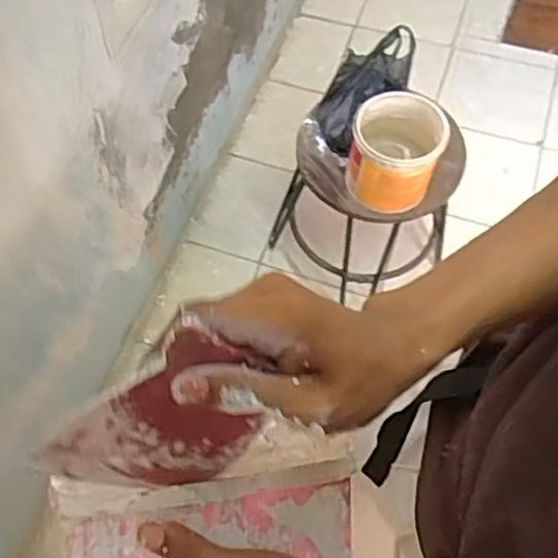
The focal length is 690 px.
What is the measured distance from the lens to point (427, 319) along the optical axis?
372 mm

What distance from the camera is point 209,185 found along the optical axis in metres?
1.80

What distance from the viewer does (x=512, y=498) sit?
0.41 metres

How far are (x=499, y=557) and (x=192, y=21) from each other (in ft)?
4.03

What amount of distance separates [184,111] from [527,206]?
1186 millimetres

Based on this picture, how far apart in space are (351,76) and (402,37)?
4.67 inches

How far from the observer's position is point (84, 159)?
1.12 metres

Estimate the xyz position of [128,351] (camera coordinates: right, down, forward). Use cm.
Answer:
(-35.9, 16.8, 161.9)

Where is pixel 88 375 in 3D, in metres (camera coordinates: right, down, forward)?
(-0.399, 0.198, 1.419)

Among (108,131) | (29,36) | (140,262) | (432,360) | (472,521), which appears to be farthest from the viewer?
(140,262)

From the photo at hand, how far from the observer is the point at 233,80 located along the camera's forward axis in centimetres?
177.5

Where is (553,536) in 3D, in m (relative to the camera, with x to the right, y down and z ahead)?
(0.137, 0.130, 0.378)

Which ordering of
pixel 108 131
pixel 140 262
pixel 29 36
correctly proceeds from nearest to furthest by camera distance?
pixel 29 36 < pixel 108 131 < pixel 140 262

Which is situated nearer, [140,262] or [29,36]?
[29,36]

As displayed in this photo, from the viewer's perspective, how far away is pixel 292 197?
1606 millimetres

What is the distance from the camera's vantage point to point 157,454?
0.35m

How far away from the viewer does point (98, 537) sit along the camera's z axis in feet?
1.27

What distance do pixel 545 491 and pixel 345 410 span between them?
0.13m

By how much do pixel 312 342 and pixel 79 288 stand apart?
1.01 meters

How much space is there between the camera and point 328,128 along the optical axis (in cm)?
132.6

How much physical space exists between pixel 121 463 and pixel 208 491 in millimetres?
67

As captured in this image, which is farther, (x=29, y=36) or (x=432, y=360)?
(x=29, y=36)
